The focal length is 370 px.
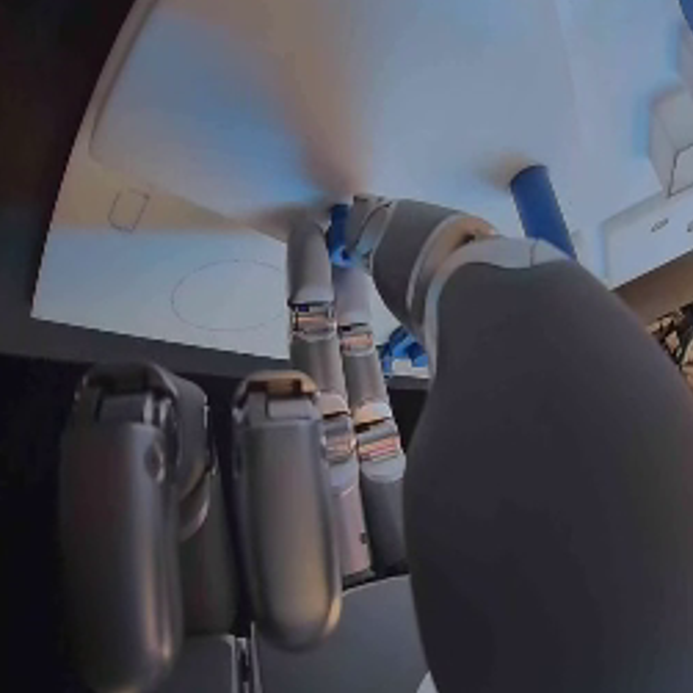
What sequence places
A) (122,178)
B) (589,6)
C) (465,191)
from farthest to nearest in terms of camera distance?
(465,191) → (122,178) → (589,6)

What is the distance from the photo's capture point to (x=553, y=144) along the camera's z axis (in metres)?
0.127

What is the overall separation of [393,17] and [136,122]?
7.2 centimetres

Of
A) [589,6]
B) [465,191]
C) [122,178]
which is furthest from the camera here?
[465,191]

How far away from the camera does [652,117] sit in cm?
11.1

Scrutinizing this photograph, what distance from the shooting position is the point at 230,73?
0.285 ft

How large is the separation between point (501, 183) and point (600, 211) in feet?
0.273

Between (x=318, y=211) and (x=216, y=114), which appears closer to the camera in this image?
(x=216, y=114)

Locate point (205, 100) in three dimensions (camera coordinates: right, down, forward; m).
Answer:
(-0.040, -0.052, 0.092)

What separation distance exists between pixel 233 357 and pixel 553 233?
190 millimetres

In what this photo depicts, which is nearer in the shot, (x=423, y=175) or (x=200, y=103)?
(x=200, y=103)

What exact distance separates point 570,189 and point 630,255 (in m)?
0.126

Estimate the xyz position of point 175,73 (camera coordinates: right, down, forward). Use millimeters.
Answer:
(-46, -54, 82)

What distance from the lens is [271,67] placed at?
0.088 m

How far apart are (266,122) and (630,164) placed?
0.549ft

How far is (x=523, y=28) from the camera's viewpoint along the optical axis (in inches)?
3.33

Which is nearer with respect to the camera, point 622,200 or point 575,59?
point 575,59

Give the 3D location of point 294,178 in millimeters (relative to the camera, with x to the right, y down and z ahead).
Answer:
(-19, -46, 125)

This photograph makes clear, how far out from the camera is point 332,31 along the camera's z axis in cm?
8.3

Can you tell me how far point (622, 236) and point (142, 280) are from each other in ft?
0.892

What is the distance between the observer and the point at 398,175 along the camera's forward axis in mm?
133

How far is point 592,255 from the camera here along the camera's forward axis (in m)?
0.214

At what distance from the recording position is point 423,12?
0.264 ft
